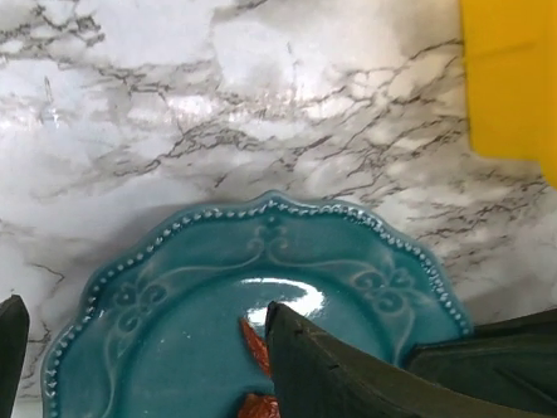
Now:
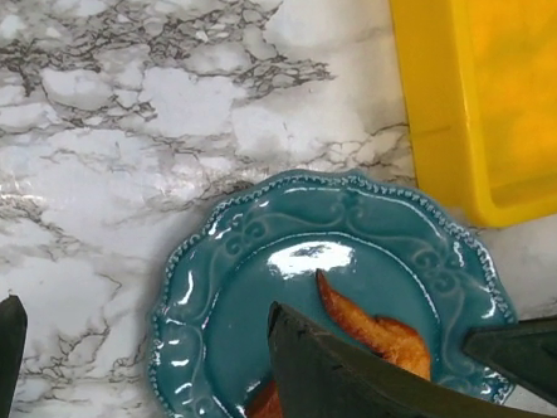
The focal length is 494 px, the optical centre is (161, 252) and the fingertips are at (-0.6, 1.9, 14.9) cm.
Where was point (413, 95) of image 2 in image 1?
out of view
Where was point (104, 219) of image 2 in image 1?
[35, 189]
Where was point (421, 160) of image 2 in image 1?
[477, 94]
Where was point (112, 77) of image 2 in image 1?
out of view
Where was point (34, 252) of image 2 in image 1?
out of view
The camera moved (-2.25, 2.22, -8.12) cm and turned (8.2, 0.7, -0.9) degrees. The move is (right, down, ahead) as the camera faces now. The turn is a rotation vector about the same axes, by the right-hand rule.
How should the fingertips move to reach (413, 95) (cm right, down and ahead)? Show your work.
Match in image 1: out of view, so can't triangulate
Depth by eye ≈ 31.8 cm
Right of the camera ≈ 16.4 cm
Down from the camera ≈ -10.3 cm
From the fingertips = (right, down, depth) − fingertips = (16.4, -10.3, 31.8) − (-0.6, 1.9, 14.9) = (17.0, -12.2, 16.9) cm
Would the fingertips close on that exact spot? no
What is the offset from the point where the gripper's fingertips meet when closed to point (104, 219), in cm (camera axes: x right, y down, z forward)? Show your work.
Match in image 1: (35, 189)
Lens distortion: small
With the camera's turn undone = (35, 189) rotated by (-8.2, -0.7, 0.9) degrees = (30, 258)
Parallax in x = 30 − 104 = -74 px
Pixels from centre = 30 − 161 = -131 px
Depth = (focal length × move right − pixels from centre × move ahead) ÷ parallax = (494 × (-2.25) − (-131) × (-8.12)) ÷ (-74) = (-1111.5 − 1063.72) ÷ (-74) = -2175.22 ÷ (-74) = 29.4 cm
Right of the camera = (x − centre x) × depth ÷ focal length = (104 − 161) × 29.4 ÷ 494 = -3.4 cm
Down from the camera = (y − centre y) × depth ÷ focal length = (219 − 252) × 29.4 ÷ 494 = -2.0 cm
From the fingertips = (right, down, depth) − fingertips = (-3.4, -2.0, 29.4) − (-0.6, 1.9, 14.9) = (-2.8, -3.9, 14.5) cm
Would the fingertips close on that exact spot? no
